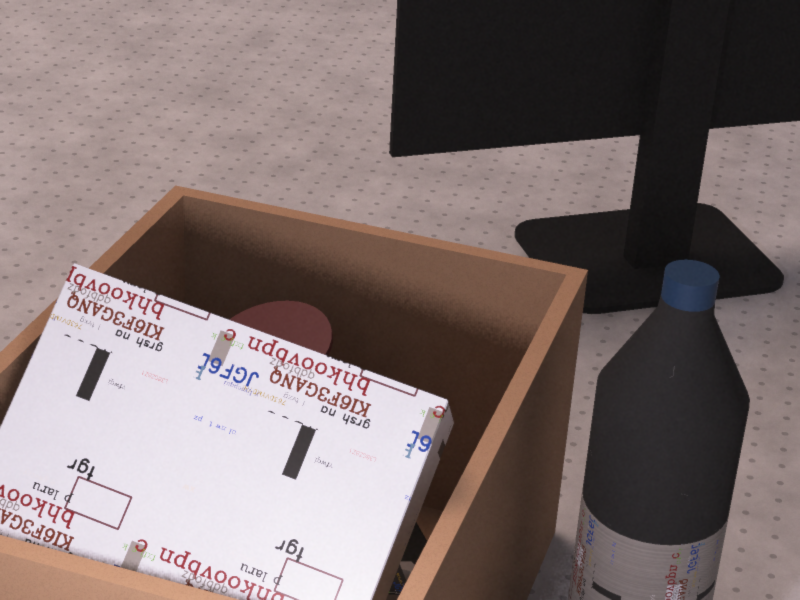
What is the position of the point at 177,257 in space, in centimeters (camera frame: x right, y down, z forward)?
(-15.8, -3.0, 117.7)

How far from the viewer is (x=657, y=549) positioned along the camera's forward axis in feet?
3.150

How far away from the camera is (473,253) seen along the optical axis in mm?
1113

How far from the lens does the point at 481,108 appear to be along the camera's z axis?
1434 mm

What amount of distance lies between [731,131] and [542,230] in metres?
0.358

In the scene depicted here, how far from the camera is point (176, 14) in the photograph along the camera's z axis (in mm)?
2060

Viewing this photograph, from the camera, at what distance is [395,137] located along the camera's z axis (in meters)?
1.422

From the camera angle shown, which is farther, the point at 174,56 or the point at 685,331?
the point at 174,56

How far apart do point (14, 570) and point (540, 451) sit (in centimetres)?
37.3

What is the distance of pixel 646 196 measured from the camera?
150.1 centimetres

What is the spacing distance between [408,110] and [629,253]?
0.892 ft

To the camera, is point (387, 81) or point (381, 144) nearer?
point (381, 144)

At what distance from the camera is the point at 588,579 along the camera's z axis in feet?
3.277

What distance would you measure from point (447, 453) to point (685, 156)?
1.446 ft

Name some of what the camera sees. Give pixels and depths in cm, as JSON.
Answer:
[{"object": "bottle", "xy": [662, 453], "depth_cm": 92.7}]

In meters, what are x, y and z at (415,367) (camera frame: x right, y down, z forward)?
(0.011, 0.048, 1.169)

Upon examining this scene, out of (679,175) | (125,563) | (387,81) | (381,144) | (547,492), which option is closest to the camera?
(125,563)

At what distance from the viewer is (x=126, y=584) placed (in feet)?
2.648
